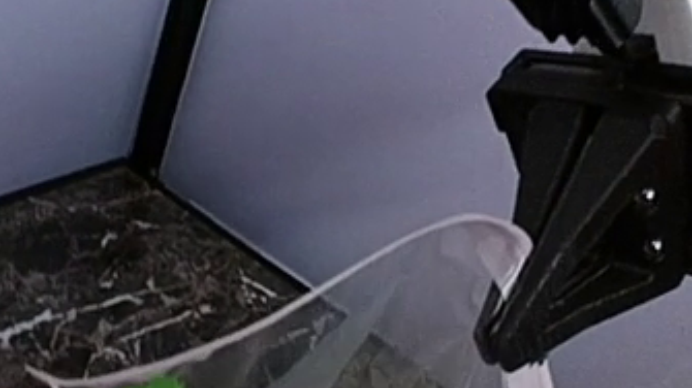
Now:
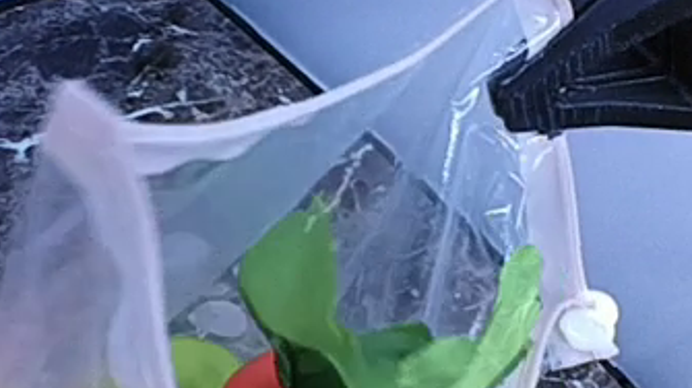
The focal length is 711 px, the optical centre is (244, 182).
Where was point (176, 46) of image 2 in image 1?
[141, 239]
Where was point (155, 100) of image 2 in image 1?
[126, 288]
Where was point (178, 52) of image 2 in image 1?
[143, 244]
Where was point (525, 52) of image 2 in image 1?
moved
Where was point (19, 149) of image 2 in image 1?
[3, 338]
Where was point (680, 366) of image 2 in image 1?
out of view
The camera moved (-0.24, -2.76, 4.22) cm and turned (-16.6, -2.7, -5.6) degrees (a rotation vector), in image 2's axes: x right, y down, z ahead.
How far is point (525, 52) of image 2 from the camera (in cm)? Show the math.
Same point in image 1: it moved, so can't triangulate
Depth ≈ 17.4 cm
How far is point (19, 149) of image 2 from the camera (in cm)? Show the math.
Same point in image 1: (3, 338)
Lens distortion: too large to triangulate
Depth ≈ 51.0 cm
